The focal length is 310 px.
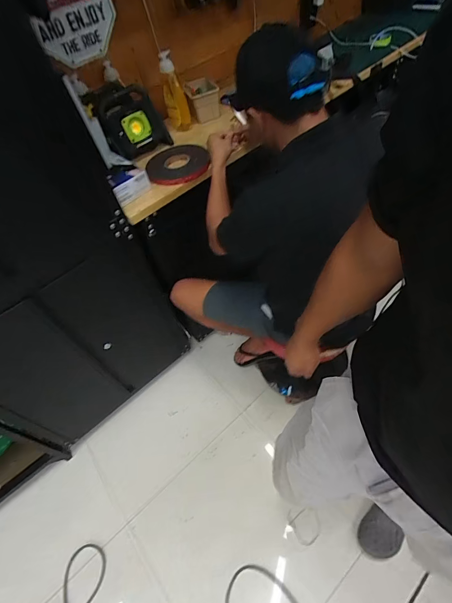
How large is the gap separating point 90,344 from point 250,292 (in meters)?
0.581

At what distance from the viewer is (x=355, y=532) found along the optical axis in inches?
39.59

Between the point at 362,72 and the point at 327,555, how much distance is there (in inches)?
65.89

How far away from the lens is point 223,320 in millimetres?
1077

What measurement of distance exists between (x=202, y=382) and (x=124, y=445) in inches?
15.85

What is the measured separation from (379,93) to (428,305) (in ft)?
3.934

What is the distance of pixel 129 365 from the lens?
1.252 metres

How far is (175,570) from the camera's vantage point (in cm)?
100.6

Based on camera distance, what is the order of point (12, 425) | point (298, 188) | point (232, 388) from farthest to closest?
point (232, 388) → point (12, 425) → point (298, 188)

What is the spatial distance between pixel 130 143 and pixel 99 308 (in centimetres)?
56.5

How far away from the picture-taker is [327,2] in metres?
1.412

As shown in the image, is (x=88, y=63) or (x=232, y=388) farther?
(x=232, y=388)

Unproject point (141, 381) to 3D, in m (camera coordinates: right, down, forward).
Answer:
(-0.364, 0.341, 1.337)

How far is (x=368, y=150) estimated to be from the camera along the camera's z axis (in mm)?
621

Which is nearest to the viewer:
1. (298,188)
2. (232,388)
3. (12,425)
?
(298,188)

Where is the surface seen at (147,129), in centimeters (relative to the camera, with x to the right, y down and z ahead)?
(-26.1, -57.6, 104.0)

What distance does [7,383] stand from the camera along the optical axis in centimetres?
93.5

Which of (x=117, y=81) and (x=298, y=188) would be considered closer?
(x=298, y=188)

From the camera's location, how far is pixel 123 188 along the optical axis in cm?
89.2

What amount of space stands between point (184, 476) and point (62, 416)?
499 millimetres

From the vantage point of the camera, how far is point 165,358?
4.534 ft

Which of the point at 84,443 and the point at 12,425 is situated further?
the point at 84,443

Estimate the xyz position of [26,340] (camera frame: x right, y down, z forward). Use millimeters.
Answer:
(-588, 115, 919)
